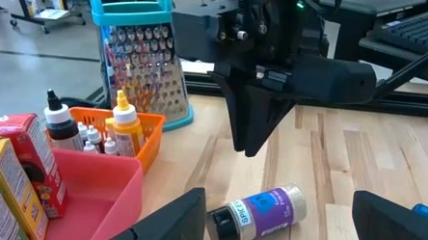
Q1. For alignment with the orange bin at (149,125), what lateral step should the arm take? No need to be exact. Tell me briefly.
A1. Just about 169 mm to the left.

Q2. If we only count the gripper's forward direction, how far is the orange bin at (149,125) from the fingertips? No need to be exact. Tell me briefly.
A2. Still 366 mm.

